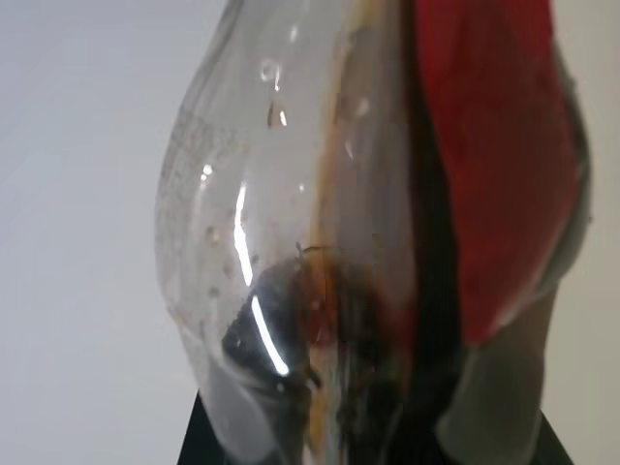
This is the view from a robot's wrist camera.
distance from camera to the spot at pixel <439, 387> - 7cm
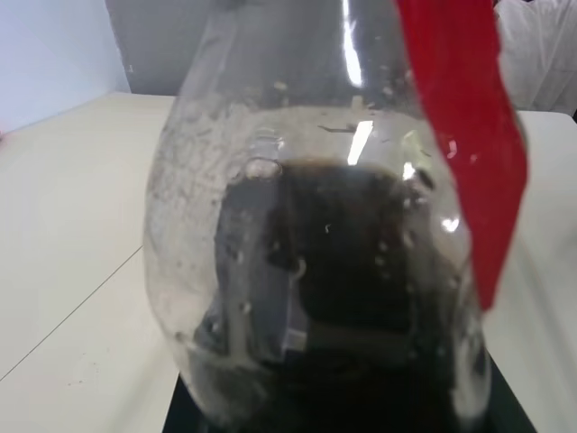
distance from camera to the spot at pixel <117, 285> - 29cm
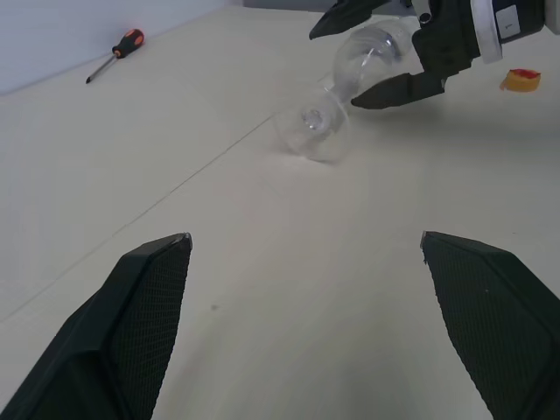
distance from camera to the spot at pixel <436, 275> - 10cm
